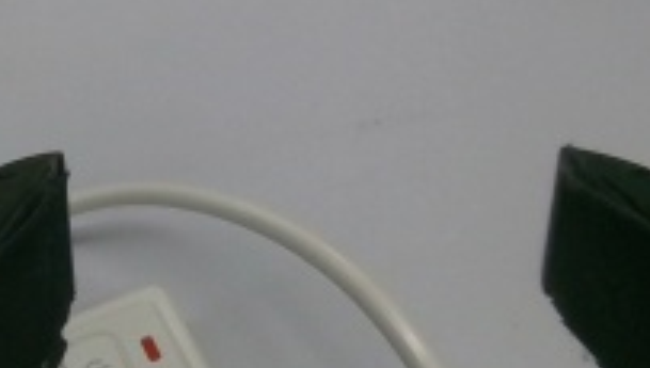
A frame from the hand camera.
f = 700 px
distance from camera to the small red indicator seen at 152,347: 0.17m
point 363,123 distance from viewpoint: 0.27m
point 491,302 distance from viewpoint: 0.23m
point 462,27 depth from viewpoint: 0.33m
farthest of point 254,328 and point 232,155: point 232,155
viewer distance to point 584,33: 0.34m
